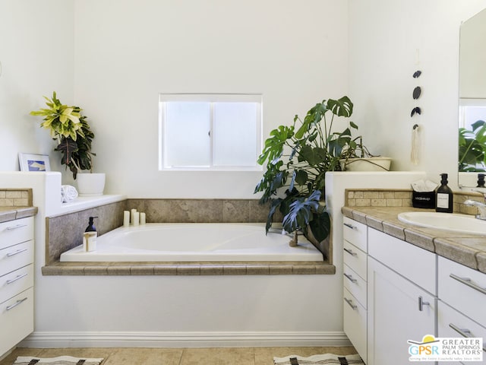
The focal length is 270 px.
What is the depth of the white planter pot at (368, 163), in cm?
185.1
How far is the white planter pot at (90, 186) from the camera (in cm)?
239.3
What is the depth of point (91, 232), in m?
1.719
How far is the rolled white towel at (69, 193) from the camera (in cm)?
192.1
